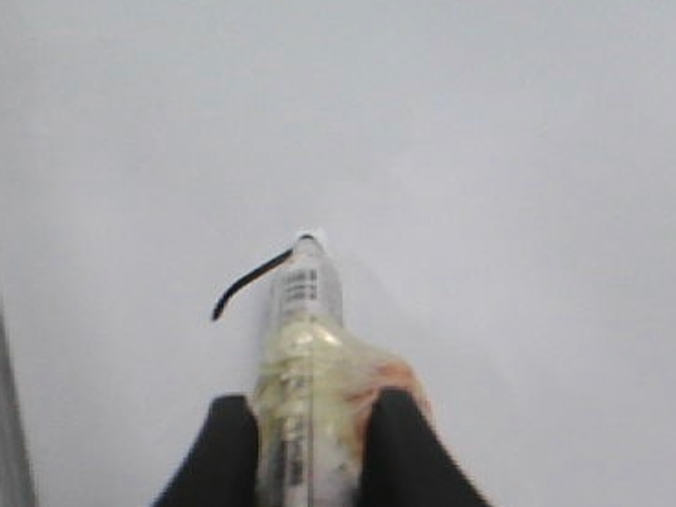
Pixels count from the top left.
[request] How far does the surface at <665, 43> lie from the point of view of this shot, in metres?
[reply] 0.257
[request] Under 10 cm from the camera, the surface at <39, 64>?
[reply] Nope.
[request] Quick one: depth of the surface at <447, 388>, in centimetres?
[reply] 20.5
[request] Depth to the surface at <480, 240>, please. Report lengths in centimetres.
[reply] 22.3
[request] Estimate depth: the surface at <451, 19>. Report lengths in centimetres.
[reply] 25.7
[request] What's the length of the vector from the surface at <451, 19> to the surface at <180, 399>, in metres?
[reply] 0.131
